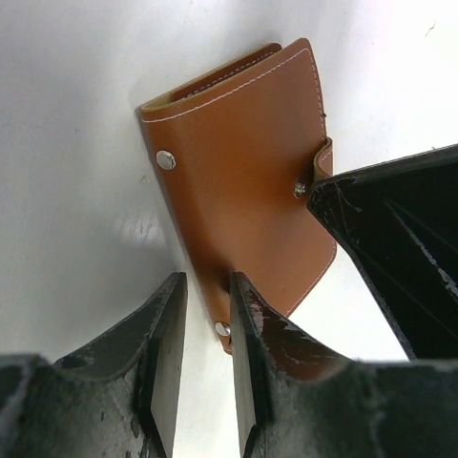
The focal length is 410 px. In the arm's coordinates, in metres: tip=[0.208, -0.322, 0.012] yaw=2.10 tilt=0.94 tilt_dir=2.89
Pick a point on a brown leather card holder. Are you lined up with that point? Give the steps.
Brown leather card holder: at (235, 131)
Going straight down, the gripper lands at: (204, 281)
Gap right in the image: about 0.008 m
Gap up in the image: about 0.053 m
Image right, in the arm's axes = (cos(yaw), sin(yaw)) = (cos(2.10), sin(2.10)) = (-0.505, 0.863)
Image up, in the arm's axes = (-sin(yaw), cos(yaw)) = (-0.863, -0.505)
Move = gap right * image right + gap up * image up = 0.008 * (-0.505, 0.863) + 0.053 * (-0.863, -0.505) = (-0.050, -0.020) m
New position = tip + move = (0.208, -0.322) + (-0.050, -0.020) = (0.158, -0.342) m
Length of the move = sqrt((-0.050)^2 + (-0.020)^2) = 0.054 m
Lined up (within 0.02 m)? 0.054 >= 0.02, so no
